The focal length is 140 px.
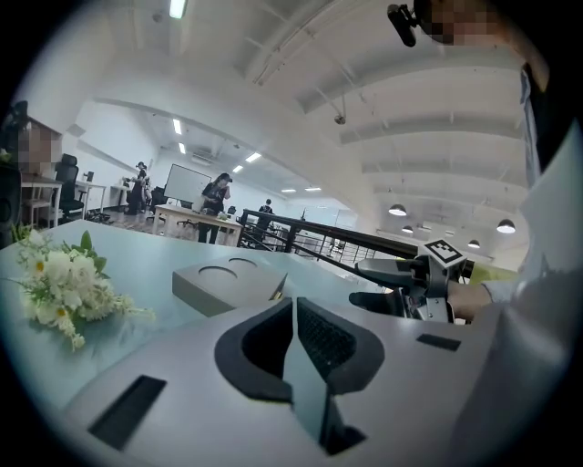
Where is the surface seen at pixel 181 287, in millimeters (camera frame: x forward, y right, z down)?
(200, -199, 99)

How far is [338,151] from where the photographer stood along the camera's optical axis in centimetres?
354.3

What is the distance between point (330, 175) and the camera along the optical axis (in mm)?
3570

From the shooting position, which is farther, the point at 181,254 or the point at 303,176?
the point at 303,176

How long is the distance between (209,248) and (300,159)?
2971 mm

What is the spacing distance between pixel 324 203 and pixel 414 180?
3.42 metres

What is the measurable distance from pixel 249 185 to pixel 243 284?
256.52 inches

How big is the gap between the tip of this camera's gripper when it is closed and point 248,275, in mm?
227

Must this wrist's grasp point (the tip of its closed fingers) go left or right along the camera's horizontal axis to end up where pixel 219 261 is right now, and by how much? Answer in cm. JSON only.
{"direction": "left", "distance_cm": 19.5}

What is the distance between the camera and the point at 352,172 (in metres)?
4.11

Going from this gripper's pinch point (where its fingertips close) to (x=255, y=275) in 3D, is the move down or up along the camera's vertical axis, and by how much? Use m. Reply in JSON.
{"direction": "down", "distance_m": 0.049}

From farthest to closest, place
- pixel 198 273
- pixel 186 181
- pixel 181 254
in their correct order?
pixel 186 181, pixel 181 254, pixel 198 273

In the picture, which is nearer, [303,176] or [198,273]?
[198,273]

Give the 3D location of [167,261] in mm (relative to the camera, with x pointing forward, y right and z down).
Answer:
(305, -352, 81)

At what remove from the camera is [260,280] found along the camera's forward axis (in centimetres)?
29.7

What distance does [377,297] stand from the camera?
219 mm

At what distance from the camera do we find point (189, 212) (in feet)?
5.47

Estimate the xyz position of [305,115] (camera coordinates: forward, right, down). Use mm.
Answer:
(2657, 313, -2761)

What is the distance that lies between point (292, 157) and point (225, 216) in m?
1.89

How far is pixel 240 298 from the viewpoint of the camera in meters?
0.21

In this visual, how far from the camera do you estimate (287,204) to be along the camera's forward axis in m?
6.26

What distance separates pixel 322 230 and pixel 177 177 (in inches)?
162.69

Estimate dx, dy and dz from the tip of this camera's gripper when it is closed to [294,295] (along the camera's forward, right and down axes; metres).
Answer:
(0.259, -0.001, 0.125)

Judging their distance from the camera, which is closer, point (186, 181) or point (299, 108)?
point (299, 108)

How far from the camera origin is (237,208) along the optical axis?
593.9cm

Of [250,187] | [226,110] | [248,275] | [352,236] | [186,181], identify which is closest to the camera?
[248,275]

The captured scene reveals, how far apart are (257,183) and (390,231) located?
6.32 m
